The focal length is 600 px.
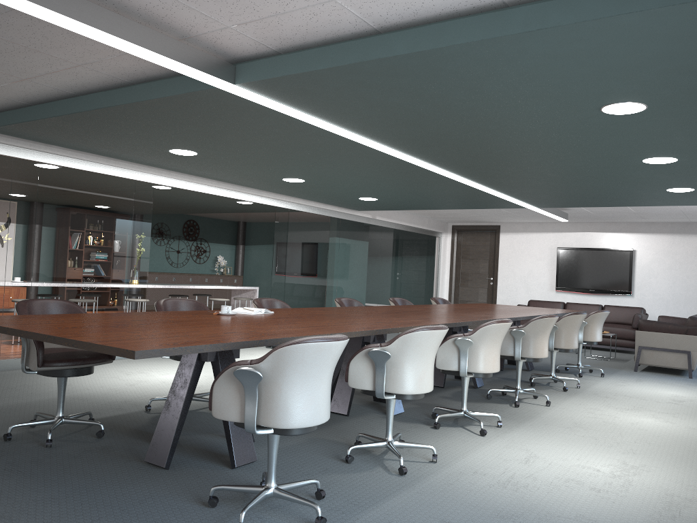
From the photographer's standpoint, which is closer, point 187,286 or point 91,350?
point 91,350

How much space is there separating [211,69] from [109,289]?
3625 millimetres

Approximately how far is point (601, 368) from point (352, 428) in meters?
4.84

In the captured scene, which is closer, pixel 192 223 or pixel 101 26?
pixel 101 26

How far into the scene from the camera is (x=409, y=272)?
11.5 metres

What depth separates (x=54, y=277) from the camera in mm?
5665

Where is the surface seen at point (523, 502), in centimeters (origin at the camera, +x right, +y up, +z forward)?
(81, -111, 278)

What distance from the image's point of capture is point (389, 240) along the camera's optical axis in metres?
10.8

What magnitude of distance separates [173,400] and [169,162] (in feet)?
11.7

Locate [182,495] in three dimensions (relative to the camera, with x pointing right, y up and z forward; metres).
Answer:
(-0.73, -1.03, 2.65)

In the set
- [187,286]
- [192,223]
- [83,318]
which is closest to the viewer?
[83,318]

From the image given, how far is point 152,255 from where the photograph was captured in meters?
13.6

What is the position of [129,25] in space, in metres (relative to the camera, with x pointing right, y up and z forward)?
(-1.02, 1.10, 2.81)

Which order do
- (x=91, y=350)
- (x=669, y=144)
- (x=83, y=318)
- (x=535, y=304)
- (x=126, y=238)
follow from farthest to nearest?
(x=535, y=304)
(x=126, y=238)
(x=669, y=144)
(x=83, y=318)
(x=91, y=350)

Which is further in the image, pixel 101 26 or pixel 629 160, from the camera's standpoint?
pixel 629 160

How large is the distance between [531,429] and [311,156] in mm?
2880

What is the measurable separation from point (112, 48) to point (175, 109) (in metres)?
0.68

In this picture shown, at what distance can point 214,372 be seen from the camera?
3.15 metres

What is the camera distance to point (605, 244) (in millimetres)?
10908

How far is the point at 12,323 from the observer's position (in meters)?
2.71

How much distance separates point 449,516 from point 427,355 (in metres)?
0.84

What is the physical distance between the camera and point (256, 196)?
790 cm

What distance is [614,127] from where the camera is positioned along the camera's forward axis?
3.84m
